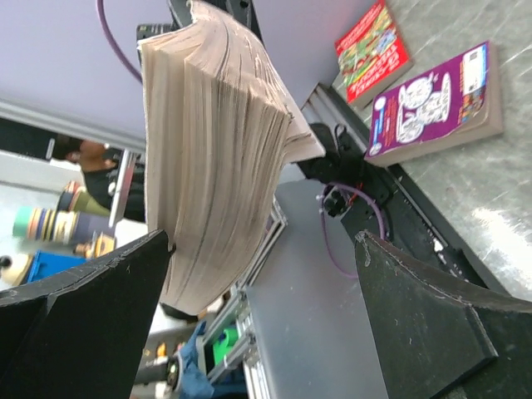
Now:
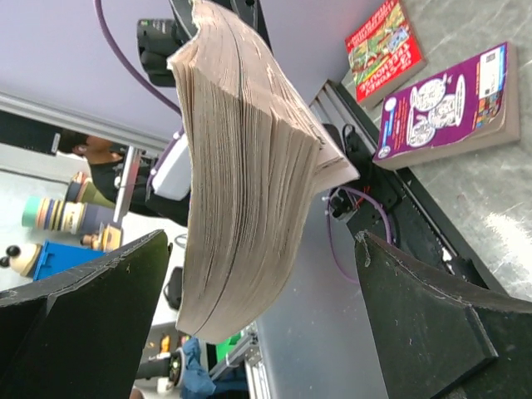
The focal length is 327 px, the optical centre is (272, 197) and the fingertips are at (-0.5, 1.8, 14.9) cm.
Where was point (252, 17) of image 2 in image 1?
[245, 18]
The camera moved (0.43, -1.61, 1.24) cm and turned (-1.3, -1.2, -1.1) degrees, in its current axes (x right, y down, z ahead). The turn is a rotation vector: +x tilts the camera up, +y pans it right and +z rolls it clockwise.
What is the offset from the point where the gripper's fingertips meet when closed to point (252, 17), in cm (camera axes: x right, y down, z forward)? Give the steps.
In image 1: (245, 18)
Lens distortion: small
Corrected for the turn = (245, 18) rotated by (1.3, 1.2, 1.1) degrees = (255, 8)
Shift in y = 8 − 17 = -9 px, too small to triangulate
Depth ≈ 26.6 cm
Right of the camera ≈ -1.7 cm
Down from the camera ≈ -14.8 cm
Offset = (right, down, depth) − fingertips = (-1.7, -14.8, 26.6) − (-0.5, 1.8, 14.9) = (-1.2, -16.6, 11.7) cm
Between the fingers? no
